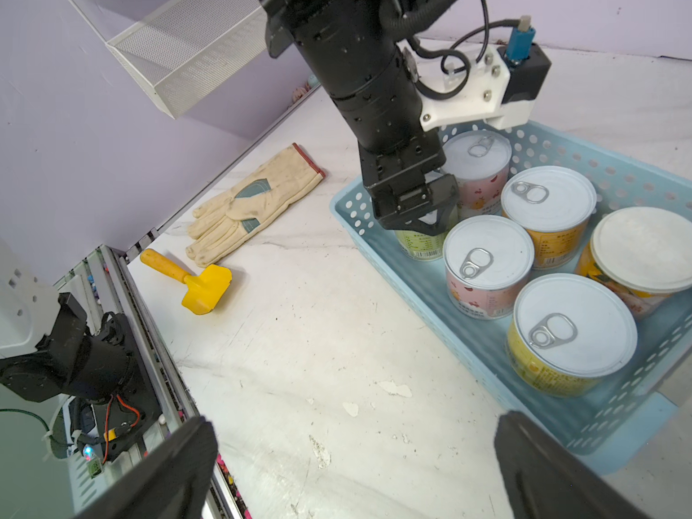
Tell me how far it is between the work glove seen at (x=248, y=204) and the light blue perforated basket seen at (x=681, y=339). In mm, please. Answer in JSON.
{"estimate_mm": 509}
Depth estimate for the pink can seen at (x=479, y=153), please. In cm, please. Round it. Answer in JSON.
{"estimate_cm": 33}
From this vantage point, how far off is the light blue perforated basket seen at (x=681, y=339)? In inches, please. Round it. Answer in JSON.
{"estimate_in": 8}
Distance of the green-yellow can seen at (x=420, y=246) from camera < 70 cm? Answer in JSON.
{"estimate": true}
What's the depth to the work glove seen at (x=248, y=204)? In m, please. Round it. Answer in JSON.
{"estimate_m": 0.50}
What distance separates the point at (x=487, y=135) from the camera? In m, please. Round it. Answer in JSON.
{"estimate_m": 0.34}
